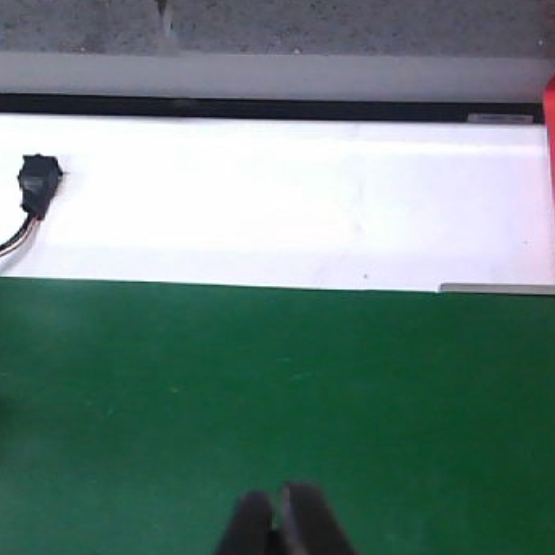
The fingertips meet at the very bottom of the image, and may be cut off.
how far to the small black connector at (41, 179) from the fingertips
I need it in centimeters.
It's 40 cm.
